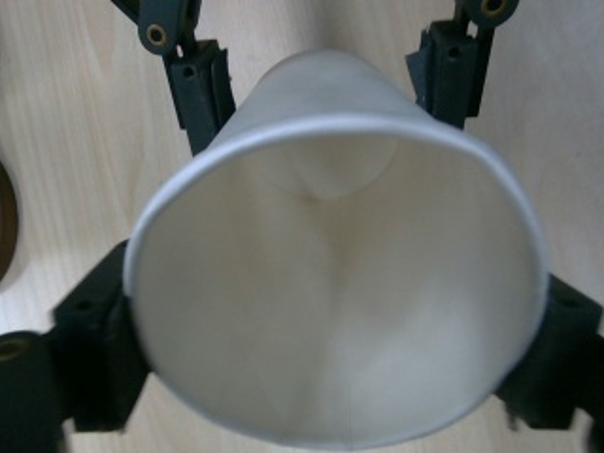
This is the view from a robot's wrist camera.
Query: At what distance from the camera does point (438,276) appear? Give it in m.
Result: 0.09 metres
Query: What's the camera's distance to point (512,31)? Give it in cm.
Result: 17 centimetres
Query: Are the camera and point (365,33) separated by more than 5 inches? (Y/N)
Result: Y
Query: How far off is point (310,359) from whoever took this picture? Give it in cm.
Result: 10 centimetres
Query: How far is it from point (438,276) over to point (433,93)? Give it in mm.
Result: 40 millimetres
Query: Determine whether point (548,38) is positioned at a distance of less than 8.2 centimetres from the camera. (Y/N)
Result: N
